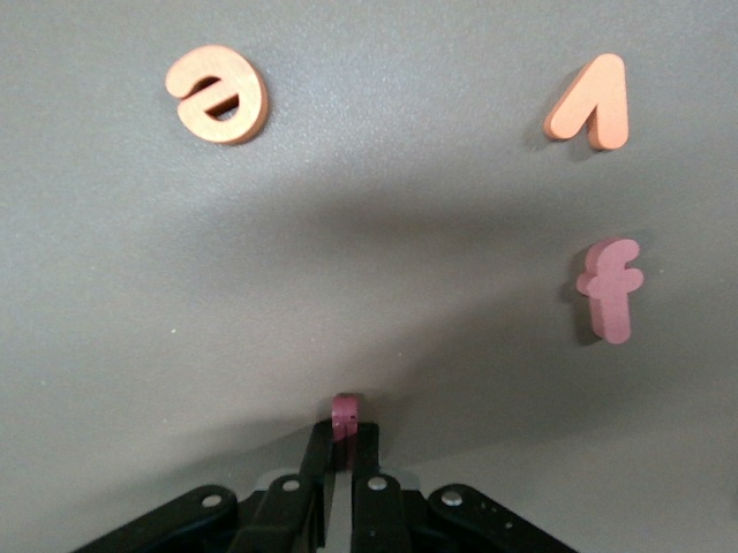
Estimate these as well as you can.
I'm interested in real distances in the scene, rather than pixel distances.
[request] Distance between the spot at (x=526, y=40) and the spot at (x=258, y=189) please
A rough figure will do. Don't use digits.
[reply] Nine centimetres.
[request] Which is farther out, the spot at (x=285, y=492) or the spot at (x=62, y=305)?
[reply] The spot at (x=62, y=305).
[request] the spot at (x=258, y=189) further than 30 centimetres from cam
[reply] No.
